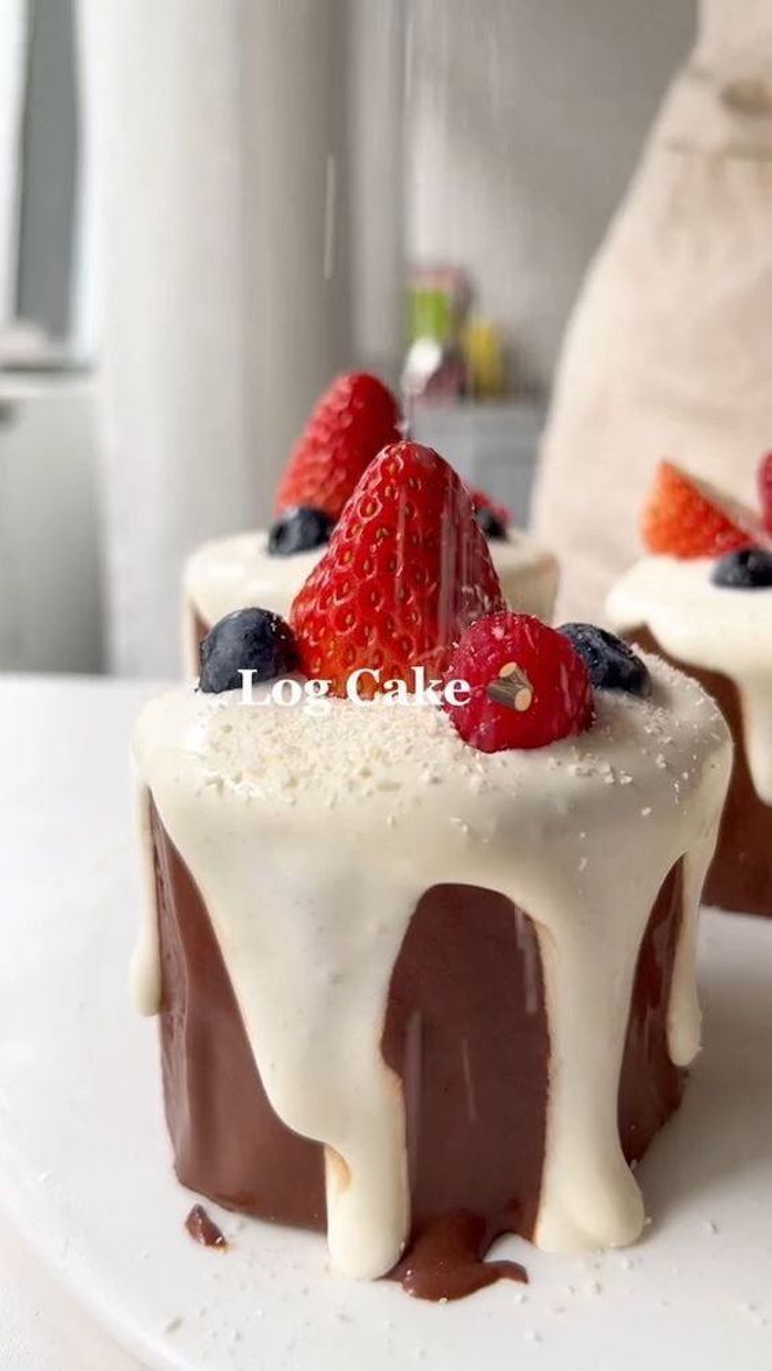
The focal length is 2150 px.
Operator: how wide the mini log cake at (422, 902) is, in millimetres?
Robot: 78
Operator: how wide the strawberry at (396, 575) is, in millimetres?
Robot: 26
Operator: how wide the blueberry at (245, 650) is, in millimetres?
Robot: 15
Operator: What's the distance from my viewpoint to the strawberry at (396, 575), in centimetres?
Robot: 31.7
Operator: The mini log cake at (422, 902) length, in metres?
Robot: 0.119
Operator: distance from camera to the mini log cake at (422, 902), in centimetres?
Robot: 29.4
